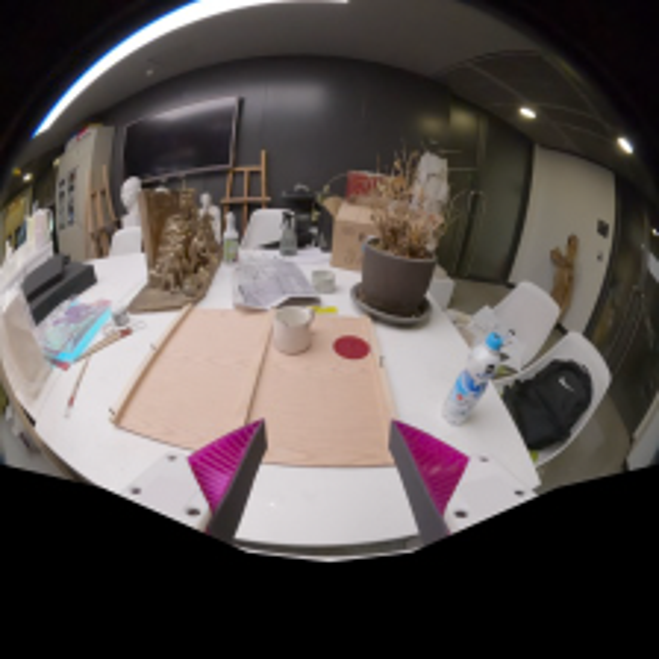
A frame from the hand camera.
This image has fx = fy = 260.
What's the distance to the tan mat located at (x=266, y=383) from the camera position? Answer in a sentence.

The tan mat located at (x=266, y=383) sits 511 millimetres from the camera.

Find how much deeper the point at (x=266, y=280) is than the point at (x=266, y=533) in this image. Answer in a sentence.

The point at (x=266, y=280) sits deeper in the scene than the point at (x=266, y=533), by 642 millimetres.

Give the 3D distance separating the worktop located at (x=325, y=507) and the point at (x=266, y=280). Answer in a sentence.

Going straight from the worktop located at (x=325, y=507) to the point at (x=266, y=280) covers 770 millimetres.

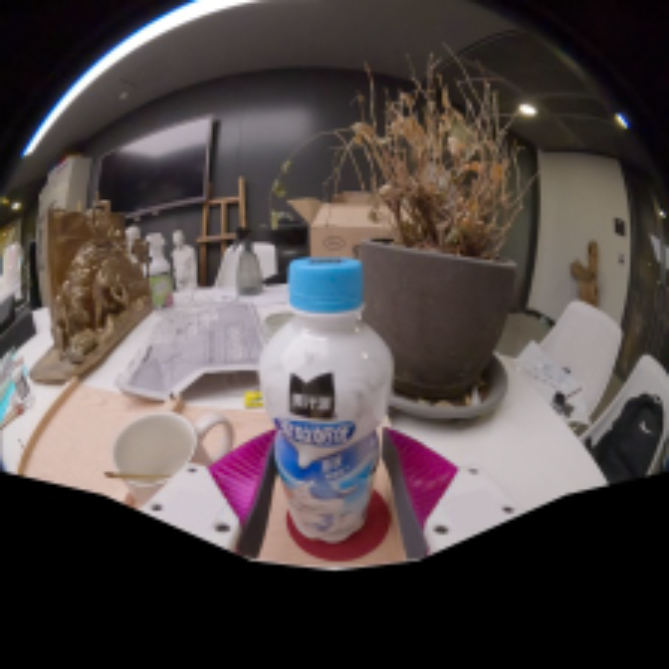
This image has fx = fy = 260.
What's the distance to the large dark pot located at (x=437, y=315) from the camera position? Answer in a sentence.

The large dark pot located at (x=437, y=315) sits 263 millimetres from the camera.

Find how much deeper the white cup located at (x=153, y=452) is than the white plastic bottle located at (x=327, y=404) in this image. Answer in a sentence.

The white cup located at (x=153, y=452) sits deeper in the scene than the white plastic bottle located at (x=327, y=404), by 87 millimetres.

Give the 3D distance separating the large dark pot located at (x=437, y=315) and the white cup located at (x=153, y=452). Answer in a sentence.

Going straight from the large dark pot located at (x=437, y=315) to the white cup located at (x=153, y=452) covers 321 millimetres.

